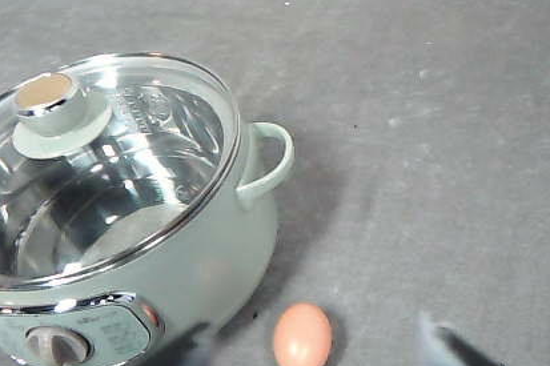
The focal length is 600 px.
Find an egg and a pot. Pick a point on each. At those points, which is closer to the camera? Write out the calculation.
Egg: pixel (304, 328), depth ≈ 43.0 cm
Pot: pixel (96, 213), depth ≈ 53.4 cm
Compare the depths: 43.0 < 53.4
Closer to the camera: egg
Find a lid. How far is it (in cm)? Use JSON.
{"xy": [96, 157], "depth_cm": 51.0}
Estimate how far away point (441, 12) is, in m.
0.721
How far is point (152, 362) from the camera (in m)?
0.104
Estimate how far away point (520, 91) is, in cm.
61.0
